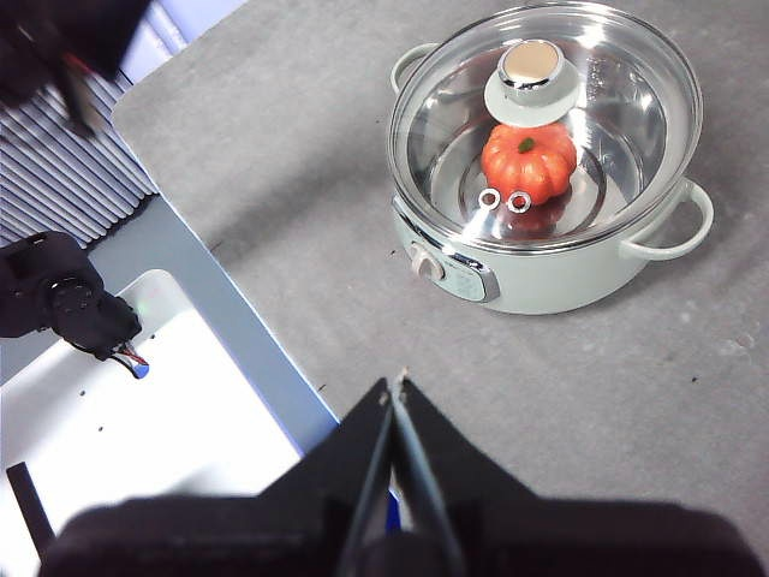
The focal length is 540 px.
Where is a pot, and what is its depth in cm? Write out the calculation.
Pixel: (565, 259)
Edges: (392, 174), (697, 142)
Size in the image = sqrt((697 - 392)**2 + (174 - 142)**2) = 307 px
Real size ~ 22.5 cm
Depth = focal length * real size / size in the image = 540 * 22.5 / 307 = 39.6 cm
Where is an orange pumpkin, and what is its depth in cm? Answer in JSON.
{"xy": [530, 162], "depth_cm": 45.4}
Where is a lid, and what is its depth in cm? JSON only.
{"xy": [547, 113], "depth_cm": 39.6}
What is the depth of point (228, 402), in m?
0.536
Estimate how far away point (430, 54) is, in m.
0.484
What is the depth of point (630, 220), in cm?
38.2
